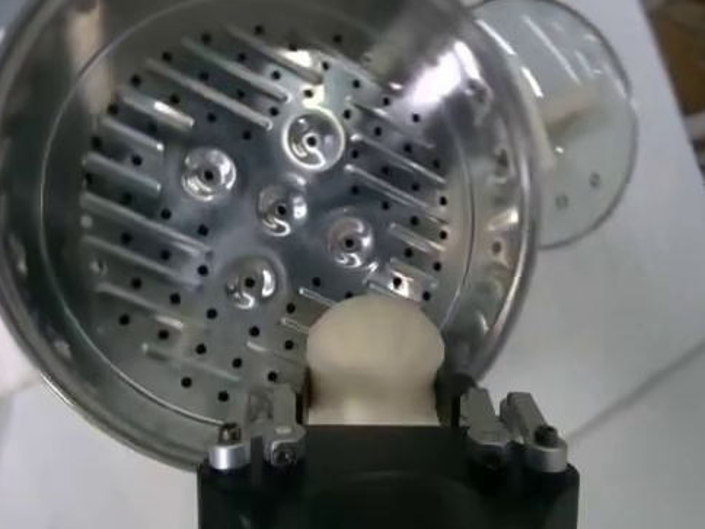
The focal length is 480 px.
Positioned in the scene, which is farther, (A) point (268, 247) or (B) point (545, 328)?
(B) point (545, 328)

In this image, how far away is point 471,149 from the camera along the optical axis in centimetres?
34.4

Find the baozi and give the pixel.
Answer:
(372, 362)

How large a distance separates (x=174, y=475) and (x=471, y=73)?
1.339ft

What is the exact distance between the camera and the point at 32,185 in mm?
262

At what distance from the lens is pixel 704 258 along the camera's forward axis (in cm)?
60.0

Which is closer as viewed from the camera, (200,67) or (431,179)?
(200,67)

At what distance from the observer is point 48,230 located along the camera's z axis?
27.2cm

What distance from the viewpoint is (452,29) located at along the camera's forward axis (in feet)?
0.98

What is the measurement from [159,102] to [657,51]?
1.976 ft

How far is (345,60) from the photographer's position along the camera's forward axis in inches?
13.31

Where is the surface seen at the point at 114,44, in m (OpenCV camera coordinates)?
(-0.142, -0.131, 0.286)

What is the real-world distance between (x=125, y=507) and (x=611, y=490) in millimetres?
439

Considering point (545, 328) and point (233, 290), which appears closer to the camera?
point (233, 290)

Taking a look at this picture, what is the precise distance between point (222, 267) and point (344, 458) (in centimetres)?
19.1

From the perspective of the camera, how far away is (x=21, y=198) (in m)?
0.25

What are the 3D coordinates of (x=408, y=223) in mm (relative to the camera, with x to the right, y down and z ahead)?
(40, -29, 347)

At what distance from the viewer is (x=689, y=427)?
0.48 metres
